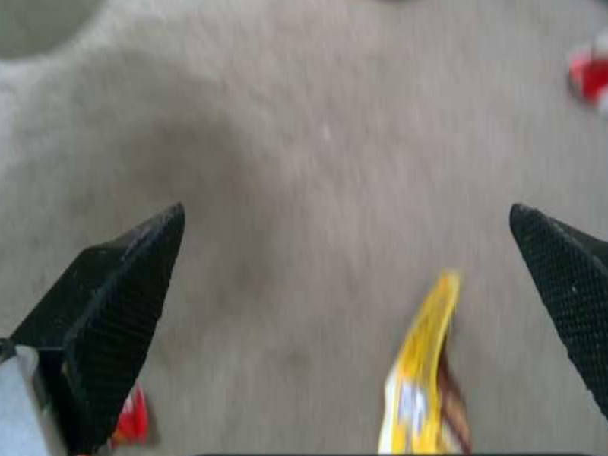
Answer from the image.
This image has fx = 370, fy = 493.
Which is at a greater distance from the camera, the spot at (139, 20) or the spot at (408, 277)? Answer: the spot at (139, 20)
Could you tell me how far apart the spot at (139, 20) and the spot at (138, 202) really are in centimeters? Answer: about 25.4 cm
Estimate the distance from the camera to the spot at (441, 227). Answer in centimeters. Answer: about 41.8 cm
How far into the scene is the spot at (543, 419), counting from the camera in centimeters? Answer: about 32.9 cm
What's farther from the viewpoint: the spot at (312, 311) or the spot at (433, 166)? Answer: the spot at (433, 166)
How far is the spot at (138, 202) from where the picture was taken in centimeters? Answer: about 39.1 cm
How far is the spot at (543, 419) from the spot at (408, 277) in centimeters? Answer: about 15.2 cm
